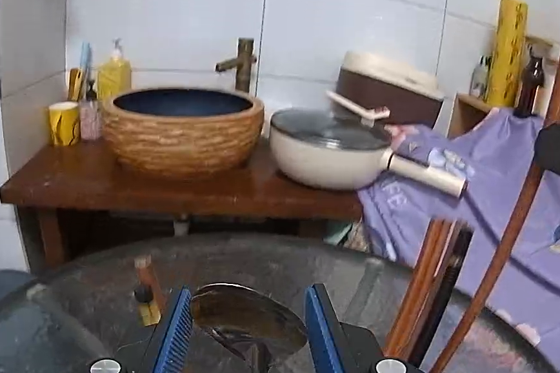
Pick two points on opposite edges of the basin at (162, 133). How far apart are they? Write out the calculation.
True size: about 34.2 cm
Opposite edges: (103, 129), (258, 137)
Size in the image = sqrt((258 - 103)^2 + (137 - 129)^2) = 155 px
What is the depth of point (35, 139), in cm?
92.4
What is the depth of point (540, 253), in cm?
66.9
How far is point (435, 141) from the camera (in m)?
0.888
